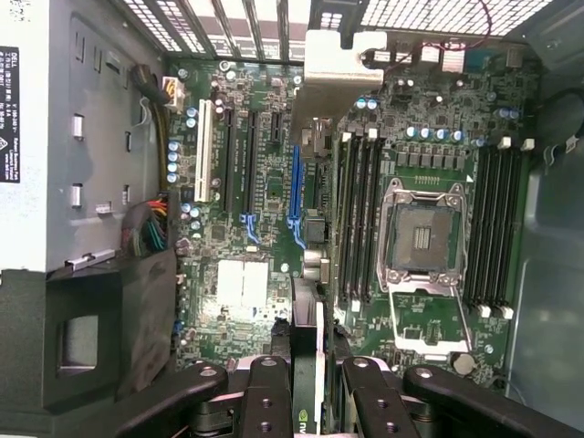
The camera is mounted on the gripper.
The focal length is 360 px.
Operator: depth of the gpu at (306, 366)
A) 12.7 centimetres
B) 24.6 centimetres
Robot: A
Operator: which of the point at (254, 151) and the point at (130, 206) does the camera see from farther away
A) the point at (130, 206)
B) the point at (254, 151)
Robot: B
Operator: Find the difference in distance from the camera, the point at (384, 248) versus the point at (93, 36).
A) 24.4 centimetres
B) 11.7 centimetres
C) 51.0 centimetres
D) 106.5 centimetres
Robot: B
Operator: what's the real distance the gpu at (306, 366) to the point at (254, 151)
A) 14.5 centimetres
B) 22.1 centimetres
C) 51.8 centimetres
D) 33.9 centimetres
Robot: B
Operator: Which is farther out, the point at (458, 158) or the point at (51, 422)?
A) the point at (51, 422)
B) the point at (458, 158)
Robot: B
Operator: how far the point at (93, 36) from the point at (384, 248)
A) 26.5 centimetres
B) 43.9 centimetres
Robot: A
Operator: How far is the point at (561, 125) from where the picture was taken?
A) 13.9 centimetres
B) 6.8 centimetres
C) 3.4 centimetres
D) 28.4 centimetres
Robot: D
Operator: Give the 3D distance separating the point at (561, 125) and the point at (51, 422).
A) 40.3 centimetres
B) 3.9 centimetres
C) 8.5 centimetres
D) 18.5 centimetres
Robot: A
